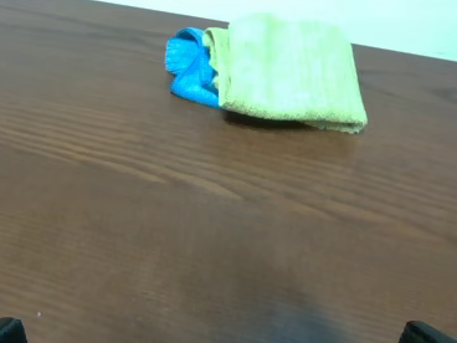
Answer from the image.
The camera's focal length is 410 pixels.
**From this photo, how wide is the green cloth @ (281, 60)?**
14.5 centimetres

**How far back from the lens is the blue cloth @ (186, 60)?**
43.4 centimetres

